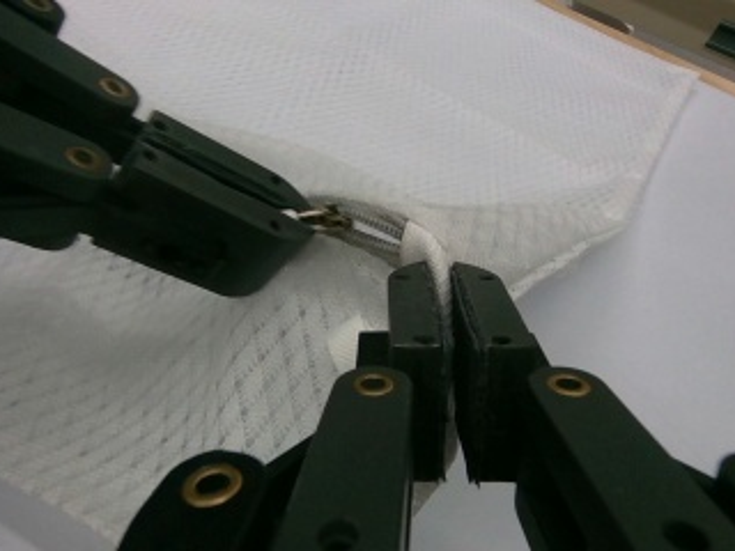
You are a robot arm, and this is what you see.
more remote of pixel <127, 469> and pixel <616, 196>:
pixel <616, 196>
distance pixel <127, 469> to pixel <566, 492>:
13.6 cm
pixel <203, 441> range from camera:
15.1 cm
pixel <398, 393> distance from lens:
6.6 cm
nearest pick (pixel <566, 492>, pixel <191, 104>):
pixel <566, 492>
pixel <99, 508> z distance from camera:
14.1 cm
true distance pixel <99, 508> to pixel <191, 104>:
18.9 cm
pixel <616, 196> → pixel <203, 441> length:
23.7 cm
